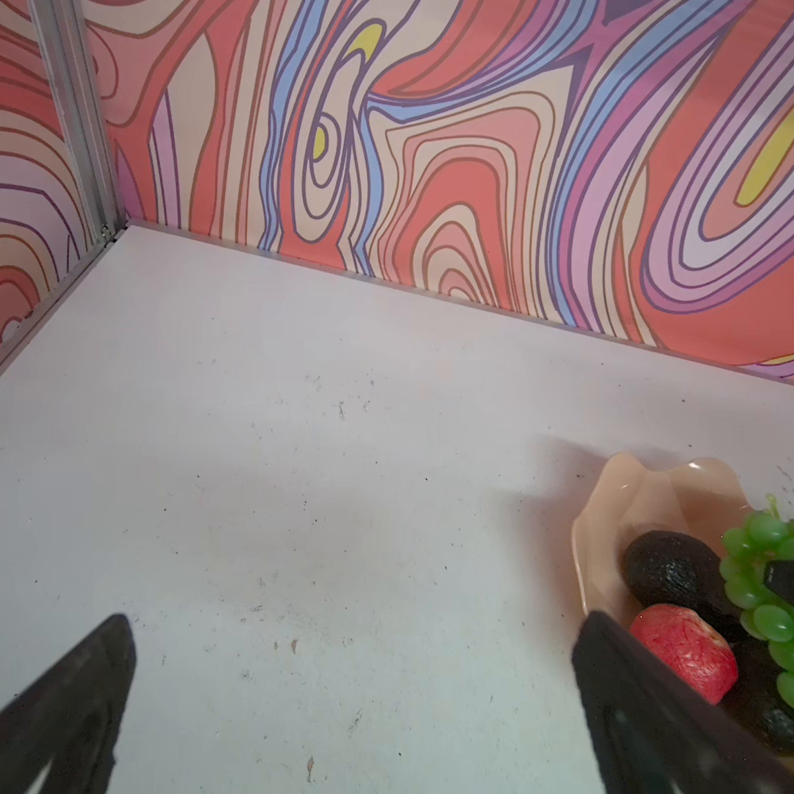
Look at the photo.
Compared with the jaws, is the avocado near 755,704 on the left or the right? Right.
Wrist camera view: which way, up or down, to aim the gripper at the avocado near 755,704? Down.
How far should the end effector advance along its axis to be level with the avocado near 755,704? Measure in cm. About 10.6 centimeters.
